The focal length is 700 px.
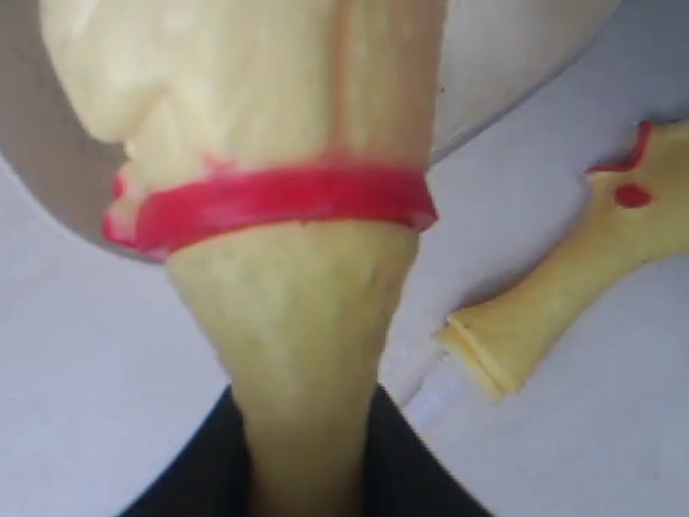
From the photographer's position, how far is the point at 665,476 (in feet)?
1.042

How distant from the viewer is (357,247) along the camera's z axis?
0.085 meters

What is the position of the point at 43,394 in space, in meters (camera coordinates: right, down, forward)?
(-0.136, 0.061, 0.312)

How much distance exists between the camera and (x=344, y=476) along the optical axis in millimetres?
91

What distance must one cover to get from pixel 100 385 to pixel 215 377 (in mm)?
52

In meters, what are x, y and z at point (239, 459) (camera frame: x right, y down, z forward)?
(-0.014, 0.026, 0.091)

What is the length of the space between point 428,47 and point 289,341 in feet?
0.140

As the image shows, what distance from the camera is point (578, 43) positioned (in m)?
0.181

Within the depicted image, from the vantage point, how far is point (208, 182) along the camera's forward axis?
0.270 ft

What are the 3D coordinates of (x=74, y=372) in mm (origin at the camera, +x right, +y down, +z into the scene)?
(-122, 52, 312)

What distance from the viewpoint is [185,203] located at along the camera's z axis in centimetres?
8.4

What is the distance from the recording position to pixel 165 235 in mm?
88

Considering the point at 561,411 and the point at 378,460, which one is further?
the point at 561,411

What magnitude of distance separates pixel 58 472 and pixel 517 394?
0.208 meters

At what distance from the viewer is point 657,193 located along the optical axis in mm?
296

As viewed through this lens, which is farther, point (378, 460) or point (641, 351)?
point (641, 351)

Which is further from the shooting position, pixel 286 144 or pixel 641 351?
pixel 641 351

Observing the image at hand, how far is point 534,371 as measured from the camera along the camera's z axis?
0.318 meters

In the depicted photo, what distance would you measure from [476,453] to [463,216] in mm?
105
